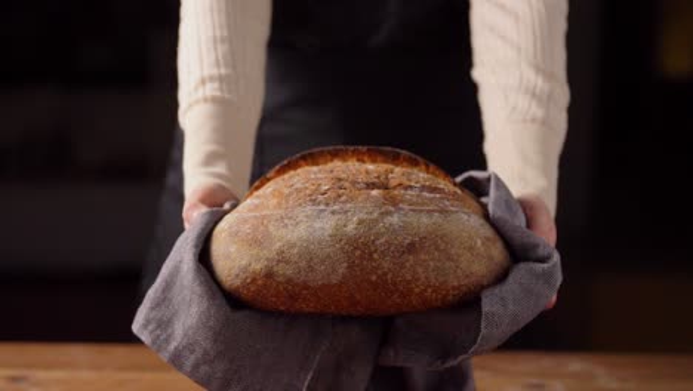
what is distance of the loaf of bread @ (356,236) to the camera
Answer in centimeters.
Looks like 132 cm.
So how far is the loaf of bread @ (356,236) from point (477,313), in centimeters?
I'd say 12 cm.
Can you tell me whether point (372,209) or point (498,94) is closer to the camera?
Point (372,209) is closer.
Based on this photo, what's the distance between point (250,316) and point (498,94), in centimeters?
Roughly 48 cm.
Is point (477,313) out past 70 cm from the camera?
Yes.
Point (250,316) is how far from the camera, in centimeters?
135 cm from the camera.
